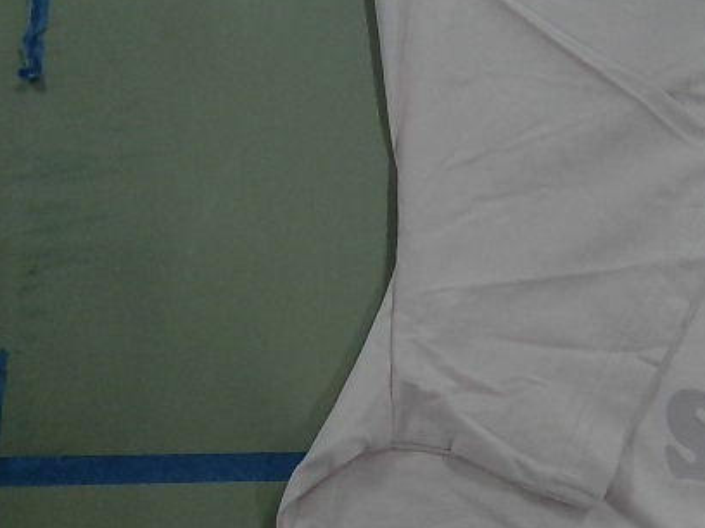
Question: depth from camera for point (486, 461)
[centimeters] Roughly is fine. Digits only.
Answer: 29

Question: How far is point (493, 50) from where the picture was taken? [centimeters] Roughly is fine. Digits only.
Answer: 35

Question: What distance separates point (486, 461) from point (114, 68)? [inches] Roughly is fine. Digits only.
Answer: 8

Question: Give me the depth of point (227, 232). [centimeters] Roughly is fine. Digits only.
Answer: 31

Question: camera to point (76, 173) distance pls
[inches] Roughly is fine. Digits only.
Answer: 12

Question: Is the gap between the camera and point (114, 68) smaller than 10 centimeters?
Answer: No

